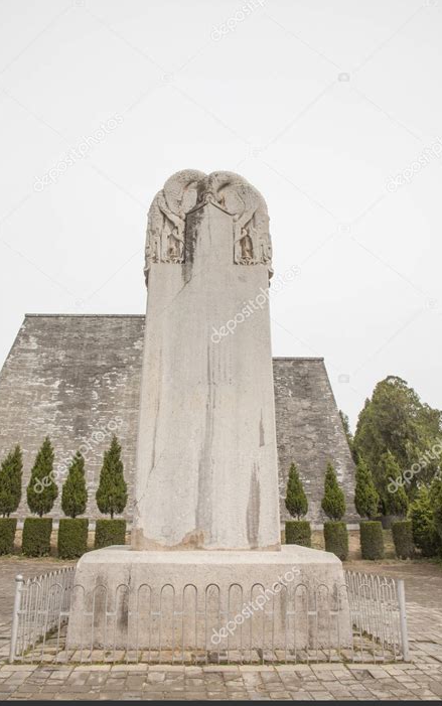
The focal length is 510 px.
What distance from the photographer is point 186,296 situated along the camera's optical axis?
20.4 feet

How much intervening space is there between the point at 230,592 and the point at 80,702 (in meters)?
1.68

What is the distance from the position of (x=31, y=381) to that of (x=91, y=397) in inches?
135

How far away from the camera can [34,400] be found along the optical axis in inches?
1060

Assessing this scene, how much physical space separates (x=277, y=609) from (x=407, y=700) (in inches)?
54.5

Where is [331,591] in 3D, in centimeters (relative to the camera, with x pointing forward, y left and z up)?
(495, -108, -234)

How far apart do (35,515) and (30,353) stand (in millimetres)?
10888

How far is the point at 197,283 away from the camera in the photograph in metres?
6.29

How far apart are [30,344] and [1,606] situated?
22.5 m

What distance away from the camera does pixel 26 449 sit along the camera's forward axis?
24.8 m

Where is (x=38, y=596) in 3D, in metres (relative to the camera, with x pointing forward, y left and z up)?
(5.47, 1.98, -2.65)

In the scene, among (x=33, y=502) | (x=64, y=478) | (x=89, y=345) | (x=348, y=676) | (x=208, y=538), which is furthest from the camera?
(x=89, y=345)

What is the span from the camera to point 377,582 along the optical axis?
5.80 m

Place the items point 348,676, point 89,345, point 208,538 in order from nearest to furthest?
point 348,676, point 208,538, point 89,345

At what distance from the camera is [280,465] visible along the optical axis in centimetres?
2595

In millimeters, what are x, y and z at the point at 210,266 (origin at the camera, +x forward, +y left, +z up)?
(6411, 127, 1084)

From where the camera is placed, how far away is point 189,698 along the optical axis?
371 cm

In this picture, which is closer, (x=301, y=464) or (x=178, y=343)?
(x=178, y=343)

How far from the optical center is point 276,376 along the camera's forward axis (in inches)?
1224

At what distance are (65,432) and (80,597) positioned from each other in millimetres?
22072

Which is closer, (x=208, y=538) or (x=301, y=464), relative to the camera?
(x=208, y=538)

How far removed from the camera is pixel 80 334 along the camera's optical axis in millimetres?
30785

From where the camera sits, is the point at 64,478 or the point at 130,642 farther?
the point at 64,478
